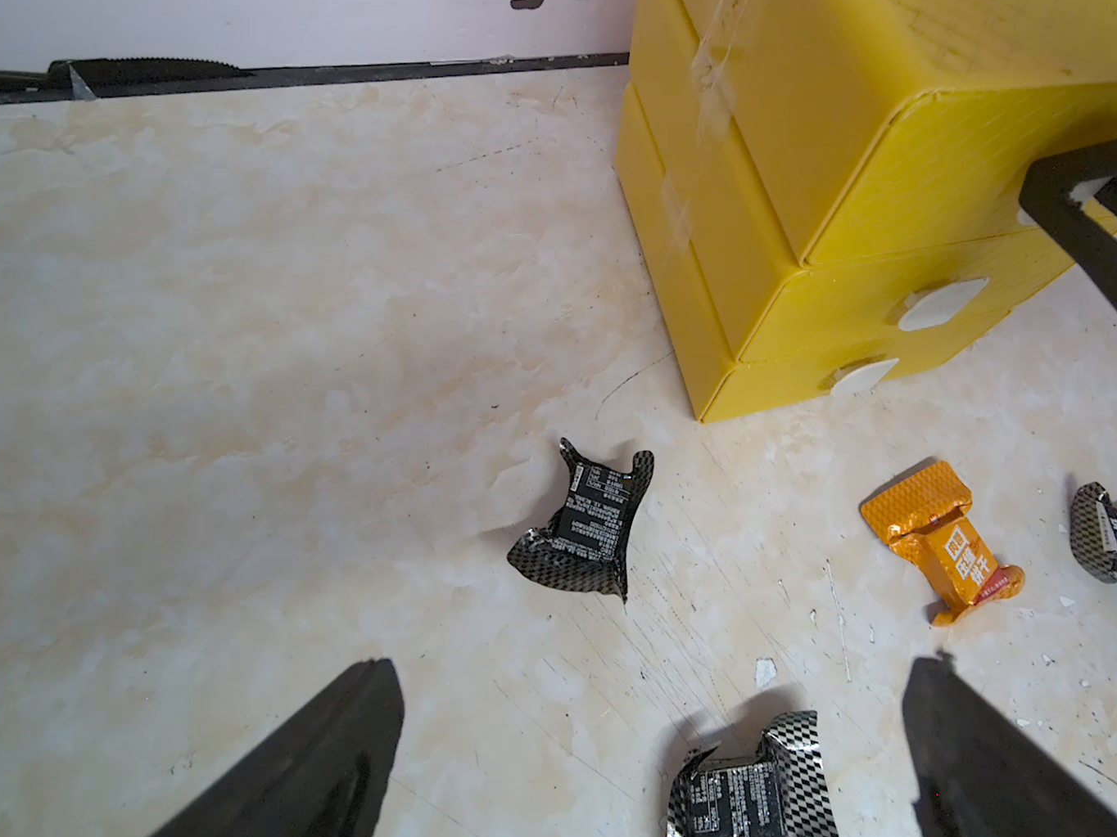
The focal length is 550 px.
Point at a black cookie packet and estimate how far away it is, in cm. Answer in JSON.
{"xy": [570, 555], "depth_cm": 28.0}
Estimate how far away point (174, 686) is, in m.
0.244
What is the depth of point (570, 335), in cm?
35.2
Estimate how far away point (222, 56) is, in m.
0.407
